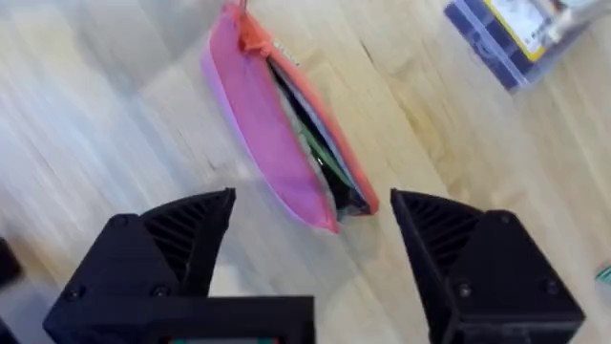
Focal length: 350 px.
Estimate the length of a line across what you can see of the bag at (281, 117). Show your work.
Real size ≈ 22.0 cm
Opposite edges: (219, 17), (342, 217)
Size in the image = √((342 - 219)² + (217 - 17)²) = 235 px
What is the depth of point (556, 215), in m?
0.442
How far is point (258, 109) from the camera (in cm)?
30.7
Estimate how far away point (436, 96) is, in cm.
40.9
